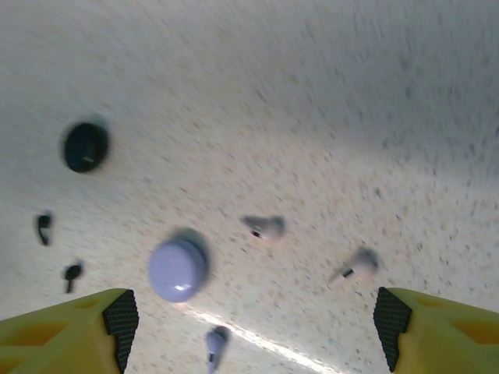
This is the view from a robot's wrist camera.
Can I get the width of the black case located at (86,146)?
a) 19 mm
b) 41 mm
b)
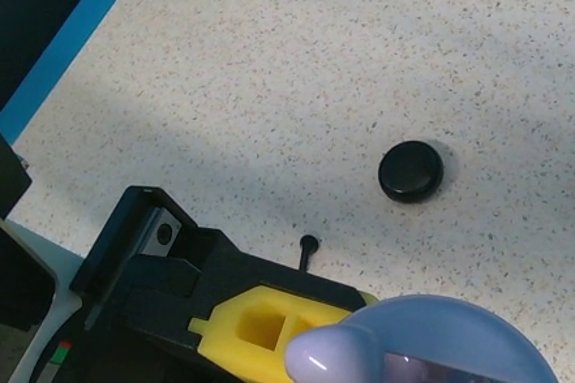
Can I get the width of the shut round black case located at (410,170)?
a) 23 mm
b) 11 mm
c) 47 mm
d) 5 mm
c)
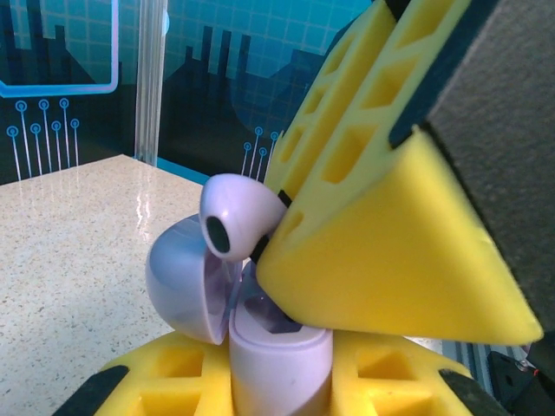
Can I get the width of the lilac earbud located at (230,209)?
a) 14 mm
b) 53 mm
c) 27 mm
a)
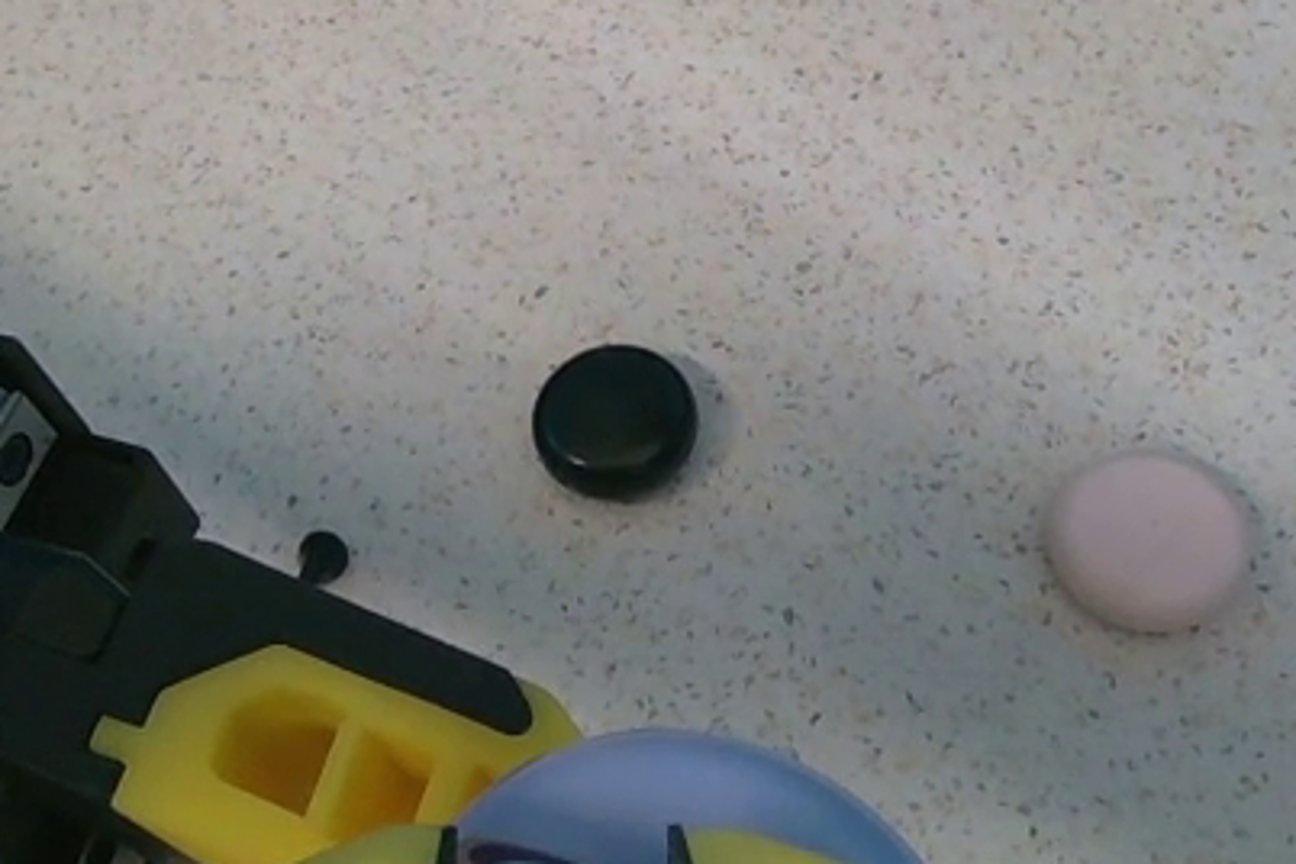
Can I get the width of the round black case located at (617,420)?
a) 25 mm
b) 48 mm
b)
